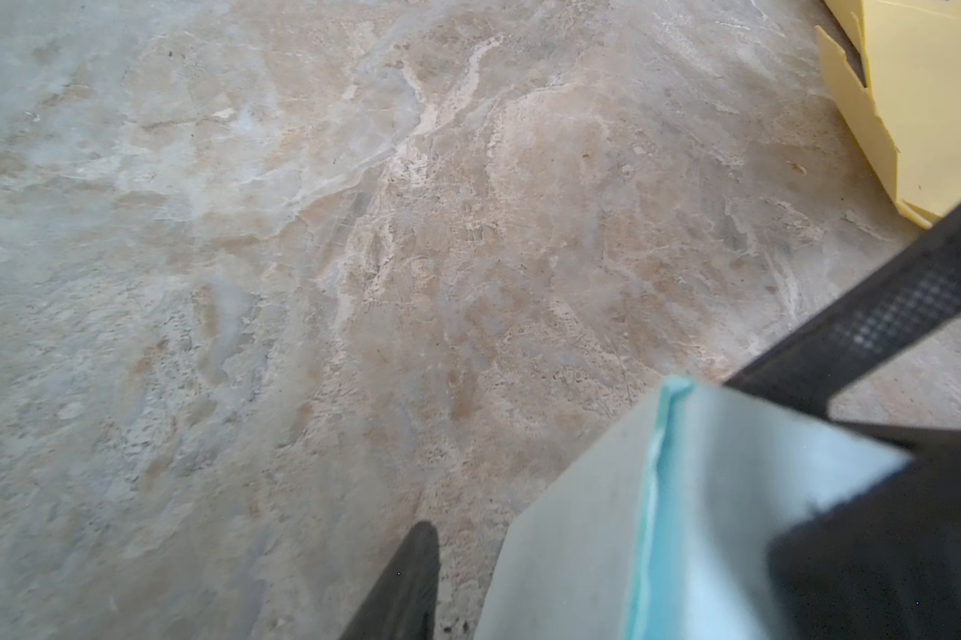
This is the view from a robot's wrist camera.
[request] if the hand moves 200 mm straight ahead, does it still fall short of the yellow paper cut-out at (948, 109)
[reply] yes
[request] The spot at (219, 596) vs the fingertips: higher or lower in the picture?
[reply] lower
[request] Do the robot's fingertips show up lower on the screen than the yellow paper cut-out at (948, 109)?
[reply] yes
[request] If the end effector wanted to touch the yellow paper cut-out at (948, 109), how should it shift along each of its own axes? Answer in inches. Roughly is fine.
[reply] 12 in to the right, 2 in up, 10 in forward
